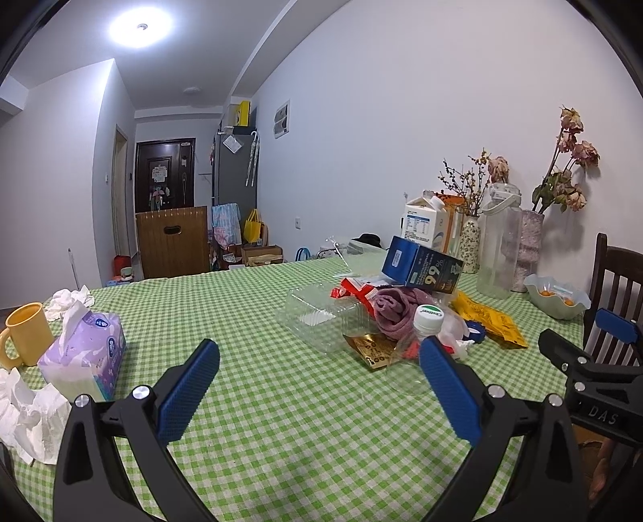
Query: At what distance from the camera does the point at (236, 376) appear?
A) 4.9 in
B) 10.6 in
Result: B
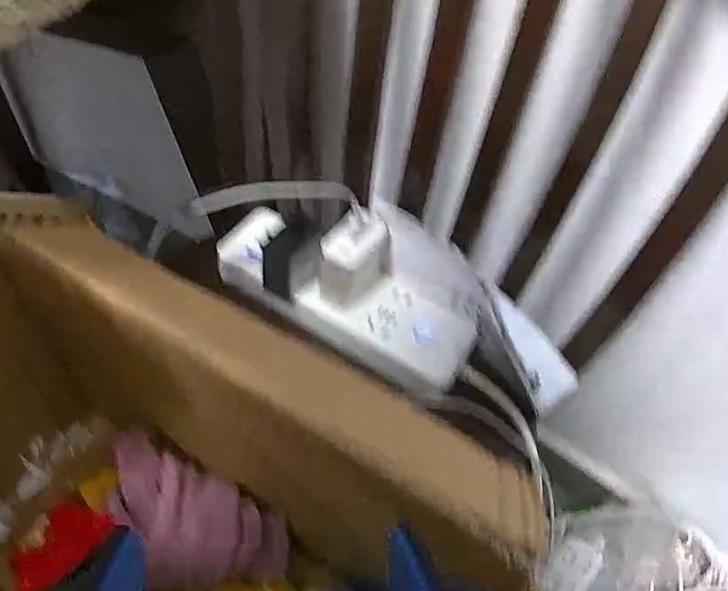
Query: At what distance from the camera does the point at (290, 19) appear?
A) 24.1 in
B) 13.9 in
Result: B
